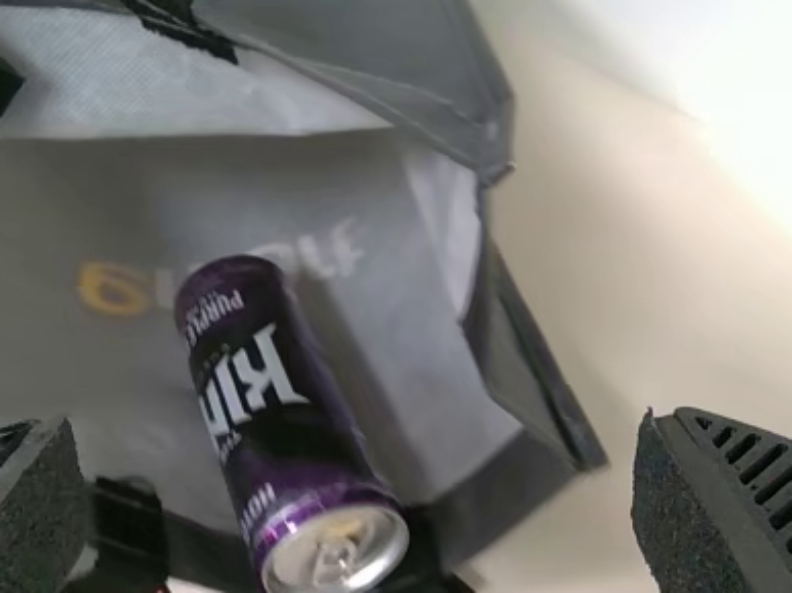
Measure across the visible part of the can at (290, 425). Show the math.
True size ≈ 5.0 cm
Endpoints: (220, 460), (343, 400)
Apparent size = √((343 − 220)² + (460 − 400)²) = 137 px
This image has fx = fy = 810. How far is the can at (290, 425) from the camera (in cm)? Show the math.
Depth = focal length × true size ÷ apparent size = 810 × 5.0 ÷ 137 = 29.6 cm
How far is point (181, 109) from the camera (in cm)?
22.5
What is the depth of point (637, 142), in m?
0.453
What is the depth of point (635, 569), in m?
0.322
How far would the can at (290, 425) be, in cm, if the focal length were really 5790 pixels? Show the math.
Depth = focal length × true size ÷ apparent size = 5790 × 5.0 ÷ 137 = 211.3 cm
